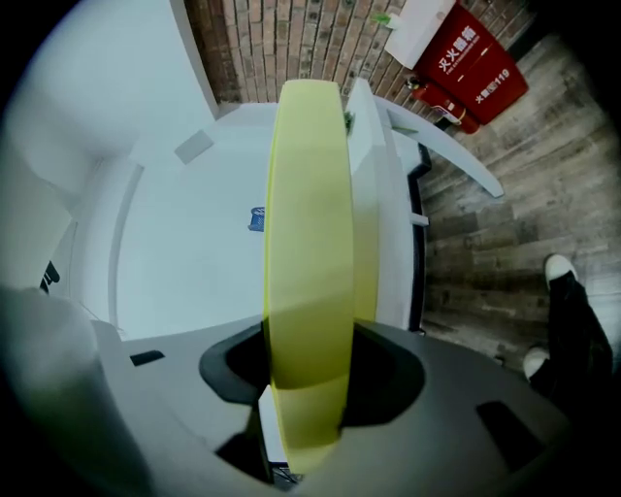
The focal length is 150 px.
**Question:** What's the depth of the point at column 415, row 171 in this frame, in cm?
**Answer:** The range from the camera to the point at column 415, row 171 is 84.4 cm.

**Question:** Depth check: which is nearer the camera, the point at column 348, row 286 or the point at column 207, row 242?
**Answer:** Between the point at column 207, row 242 and the point at column 348, row 286, the nearer to the camera turns out to be the point at column 348, row 286.

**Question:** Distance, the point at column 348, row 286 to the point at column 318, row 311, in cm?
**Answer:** The distance separating the point at column 348, row 286 and the point at column 318, row 311 is roughly 1.8 cm.

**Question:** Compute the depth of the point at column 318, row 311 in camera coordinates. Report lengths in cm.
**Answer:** From where the picture was taken, the point at column 318, row 311 is about 6.6 cm away.

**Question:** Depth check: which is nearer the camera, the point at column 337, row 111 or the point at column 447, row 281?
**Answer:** Checking the point at column 337, row 111 against the point at column 447, row 281, the one with less depth is the point at column 337, row 111.

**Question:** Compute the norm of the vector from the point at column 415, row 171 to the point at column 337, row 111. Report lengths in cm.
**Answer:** The straight-line distance between the point at column 415, row 171 and the point at column 337, row 111 is 113.1 cm.

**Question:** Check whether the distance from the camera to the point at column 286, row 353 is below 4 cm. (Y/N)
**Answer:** N

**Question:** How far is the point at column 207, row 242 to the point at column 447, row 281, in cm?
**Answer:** The point at column 207, row 242 and the point at column 447, row 281 sit about 132.9 cm from each other.

